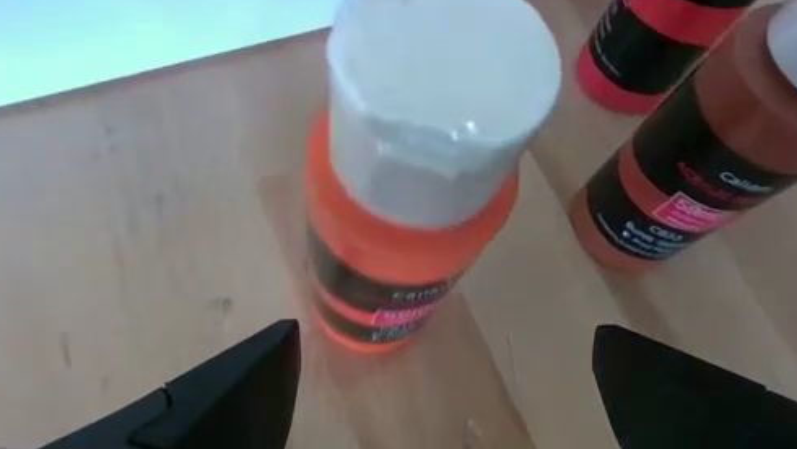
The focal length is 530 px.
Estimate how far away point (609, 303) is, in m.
0.158
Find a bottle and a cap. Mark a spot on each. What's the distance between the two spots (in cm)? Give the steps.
Bottle: at (792, 91), depth ≈ 9.5 cm
Cap: at (441, 43), depth ≈ 5.8 cm
Gap in the image plane ≈ 6.7 cm
Depth gap = 9.5 - 5.8 = 3.7 cm
Distance = sqrt(gap in the image plane^2 + depth gap^2) = sqrt(6.7^2 + 3.7^2) = 7.7 cm
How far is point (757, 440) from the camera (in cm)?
6.5
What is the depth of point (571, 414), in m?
0.145
